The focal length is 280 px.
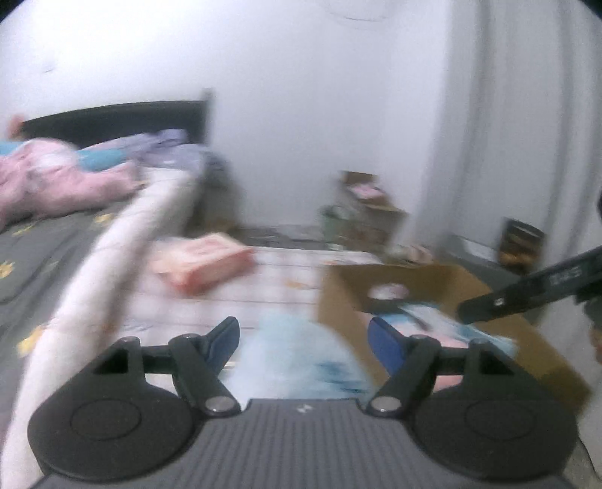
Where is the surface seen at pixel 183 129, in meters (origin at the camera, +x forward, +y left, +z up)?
(1.623, 0.812, 0.828)

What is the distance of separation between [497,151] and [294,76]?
1.390m

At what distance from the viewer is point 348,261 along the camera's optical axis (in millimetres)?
702

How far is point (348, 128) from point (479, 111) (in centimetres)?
93.9

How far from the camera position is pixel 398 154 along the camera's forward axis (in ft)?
5.833

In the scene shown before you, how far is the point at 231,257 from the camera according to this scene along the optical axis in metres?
0.551

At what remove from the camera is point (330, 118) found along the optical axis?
181.8cm

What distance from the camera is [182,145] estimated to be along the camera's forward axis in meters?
1.515

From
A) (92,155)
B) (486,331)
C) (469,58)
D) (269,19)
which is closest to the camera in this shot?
(486,331)

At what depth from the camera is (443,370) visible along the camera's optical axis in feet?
0.270

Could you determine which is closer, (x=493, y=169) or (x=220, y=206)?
(x=493, y=169)

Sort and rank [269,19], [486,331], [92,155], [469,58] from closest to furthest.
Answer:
[486,331] < [92,155] < [469,58] < [269,19]

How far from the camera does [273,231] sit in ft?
6.760

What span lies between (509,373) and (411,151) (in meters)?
1.837

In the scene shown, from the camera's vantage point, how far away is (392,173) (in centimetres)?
186.2

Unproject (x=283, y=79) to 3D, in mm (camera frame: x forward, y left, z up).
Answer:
(1648, 148, 1178)

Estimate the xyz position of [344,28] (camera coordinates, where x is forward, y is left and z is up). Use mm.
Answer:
(1513, -276, 1597)

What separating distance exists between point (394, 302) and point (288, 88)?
5.644ft

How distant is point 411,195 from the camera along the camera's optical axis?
1.695 meters

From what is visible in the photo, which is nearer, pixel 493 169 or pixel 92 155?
pixel 92 155

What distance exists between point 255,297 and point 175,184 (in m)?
0.757

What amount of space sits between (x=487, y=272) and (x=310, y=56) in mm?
1716

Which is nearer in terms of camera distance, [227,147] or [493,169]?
[493,169]
